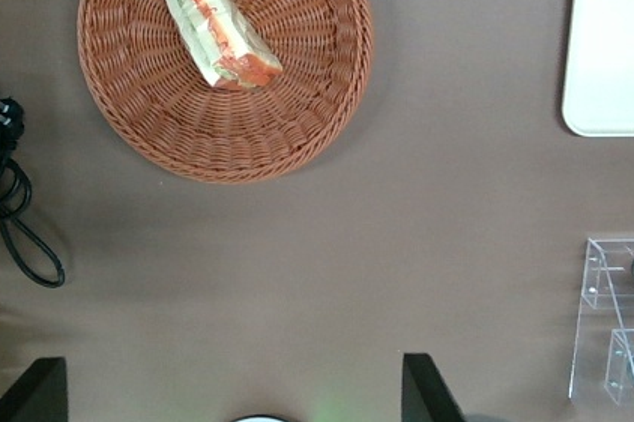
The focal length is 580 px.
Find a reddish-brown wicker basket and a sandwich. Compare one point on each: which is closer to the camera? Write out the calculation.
Reddish-brown wicker basket: pixel (134, 92), depth ~ 61.9 cm
Sandwich: pixel (217, 29), depth ~ 51.9 cm
Depths: 51.9 < 61.9
Answer: sandwich
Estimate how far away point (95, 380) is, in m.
0.74
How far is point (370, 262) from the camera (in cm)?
69.8
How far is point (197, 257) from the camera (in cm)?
69.7
